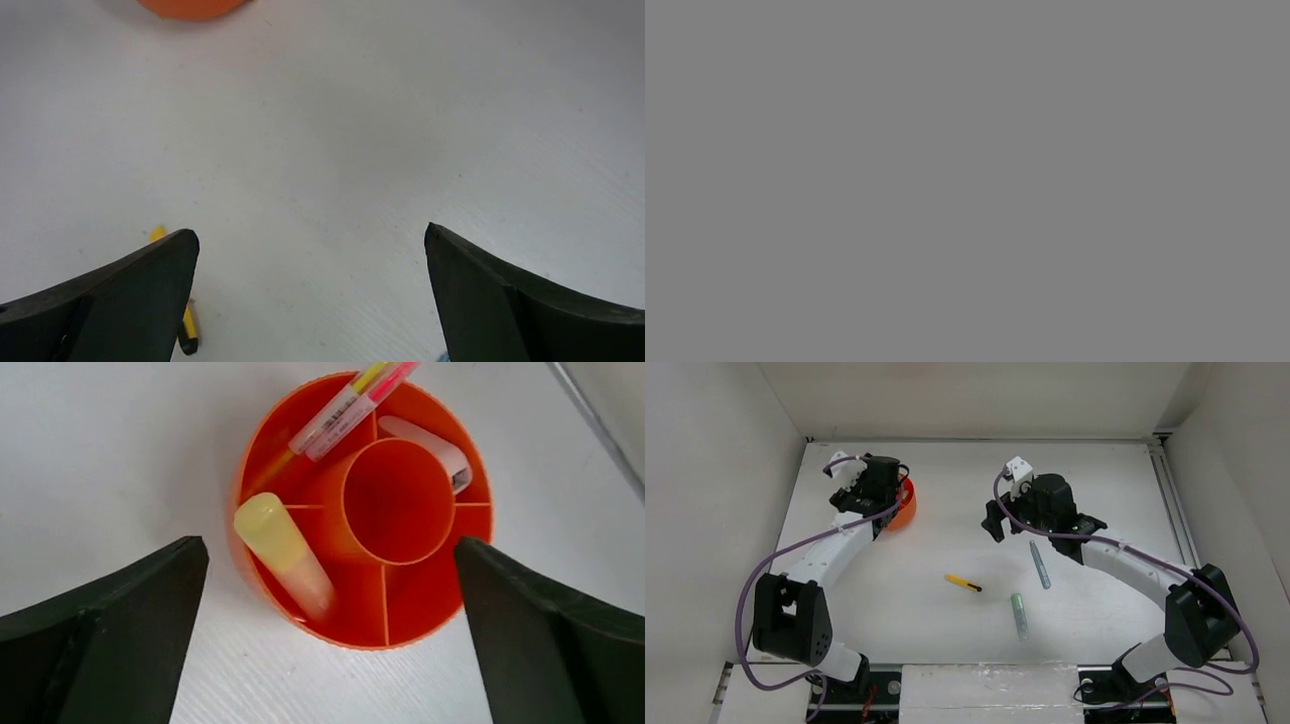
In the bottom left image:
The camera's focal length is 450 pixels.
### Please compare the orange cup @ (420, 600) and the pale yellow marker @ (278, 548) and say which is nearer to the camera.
pale yellow marker

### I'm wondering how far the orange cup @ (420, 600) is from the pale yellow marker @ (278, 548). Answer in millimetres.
109

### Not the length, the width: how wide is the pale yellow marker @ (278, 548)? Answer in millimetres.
22

